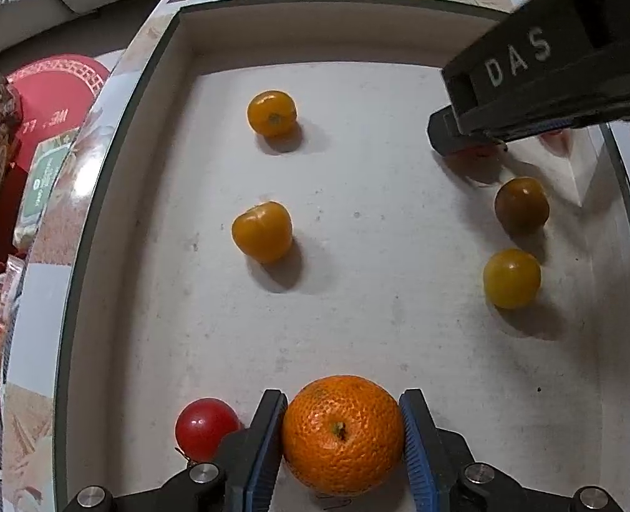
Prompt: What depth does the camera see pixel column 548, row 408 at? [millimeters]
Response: 118 millimeters

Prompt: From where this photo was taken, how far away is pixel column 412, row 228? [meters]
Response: 0.148 meters

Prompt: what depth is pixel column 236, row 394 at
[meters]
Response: 0.129 meters

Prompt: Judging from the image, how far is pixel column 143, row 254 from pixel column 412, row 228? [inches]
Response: 4.4 inches

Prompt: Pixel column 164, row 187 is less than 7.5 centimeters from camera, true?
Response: no

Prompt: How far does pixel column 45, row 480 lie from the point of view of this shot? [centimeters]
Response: 12.3 centimeters

